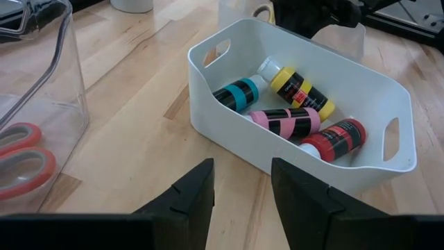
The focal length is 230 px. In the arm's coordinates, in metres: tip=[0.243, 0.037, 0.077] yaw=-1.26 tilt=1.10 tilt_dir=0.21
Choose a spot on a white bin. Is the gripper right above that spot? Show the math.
White bin: pixel (236, 141)
Going straight down, the gripper lands at: (215, 229)
Gap right in the image ≈ 0.015 m
Gap up in the image ≈ 0.072 m
Image right, in the arm's axes = (cos(yaw), sin(yaw)) = (cos(-1.26), sin(-1.26)) = (0.306, -0.952)
Image up, in the arm's axes = (-sin(yaw), cos(yaw)) = (0.952, 0.306)
Move = gap right × image right + gap up × image up = 0.015 × (0.306, -0.952) + 0.072 × (0.952, 0.306) = (0.073, 0.008) m
New position = tip + move = (0.243, 0.037) + (0.073, 0.008) = (0.316, 0.045) m
Distance to move = √(0.073² + 0.008²) = 0.073 m
Lined up (within 0.02 m)? 0.073 ≥ 0.02, so no
